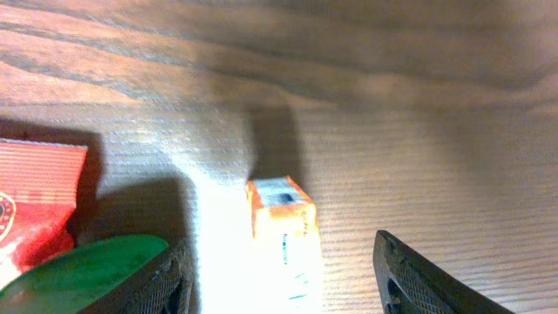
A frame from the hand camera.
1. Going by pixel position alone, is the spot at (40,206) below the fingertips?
no
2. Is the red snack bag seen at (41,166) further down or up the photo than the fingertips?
up
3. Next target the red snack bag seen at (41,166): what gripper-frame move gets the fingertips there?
10.5 cm left / 1.5 cm up / 3.9 cm forward
